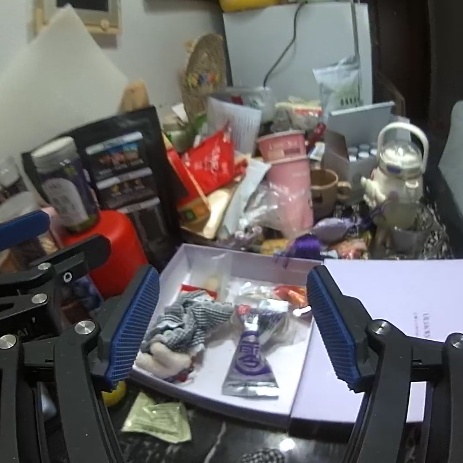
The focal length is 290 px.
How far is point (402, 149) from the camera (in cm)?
42.2
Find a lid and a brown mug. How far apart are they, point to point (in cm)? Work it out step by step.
Lid: pixel (61, 149), depth ≈ 29.2 cm
Brown mug: pixel (328, 189), depth ≈ 51.8 cm
Difference across the image ≈ 38.2 cm
Depth difference = 51.8 − 29.2 = 22.6 cm
Straight-line distance = √(difference across the image² + depth difference²) = √(38.2² + 22.6²) = 44.4 cm
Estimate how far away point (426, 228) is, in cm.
32.8
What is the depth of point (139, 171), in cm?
40.8
